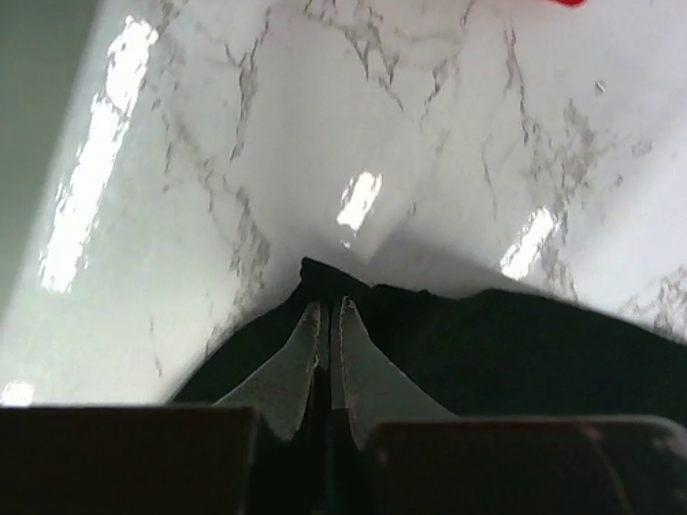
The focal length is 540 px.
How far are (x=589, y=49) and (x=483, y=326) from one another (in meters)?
0.089

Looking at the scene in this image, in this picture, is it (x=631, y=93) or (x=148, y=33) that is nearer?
(x=148, y=33)

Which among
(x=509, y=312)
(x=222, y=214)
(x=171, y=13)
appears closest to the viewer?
(x=171, y=13)

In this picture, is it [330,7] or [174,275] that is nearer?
[330,7]

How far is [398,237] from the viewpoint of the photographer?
160 millimetres

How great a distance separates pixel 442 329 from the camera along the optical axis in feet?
0.572

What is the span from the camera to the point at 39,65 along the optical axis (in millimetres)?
122

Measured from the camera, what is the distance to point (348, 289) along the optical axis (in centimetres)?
16.2

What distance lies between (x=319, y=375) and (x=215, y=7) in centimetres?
8.9

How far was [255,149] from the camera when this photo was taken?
0.461 ft

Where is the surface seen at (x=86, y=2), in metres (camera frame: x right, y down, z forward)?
(-0.058, -0.058, 0.119)

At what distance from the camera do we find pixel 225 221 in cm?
14.8

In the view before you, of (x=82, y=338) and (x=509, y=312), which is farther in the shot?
(x=509, y=312)

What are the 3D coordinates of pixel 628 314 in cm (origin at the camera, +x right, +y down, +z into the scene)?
(10.1, 2.0, 19.0)

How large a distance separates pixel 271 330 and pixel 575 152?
0.344 feet

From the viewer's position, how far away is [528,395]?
19.2cm

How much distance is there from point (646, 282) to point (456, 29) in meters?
0.112

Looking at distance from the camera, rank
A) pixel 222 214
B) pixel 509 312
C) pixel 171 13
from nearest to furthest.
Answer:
1. pixel 171 13
2. pixel 222 214
3. pixel 509 312

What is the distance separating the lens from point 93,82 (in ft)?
0.414

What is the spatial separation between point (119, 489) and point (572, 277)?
6.78 inches

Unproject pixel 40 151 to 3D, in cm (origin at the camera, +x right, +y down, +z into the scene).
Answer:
(-7.6, -2.6, 13.1)

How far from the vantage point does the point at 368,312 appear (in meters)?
0.166
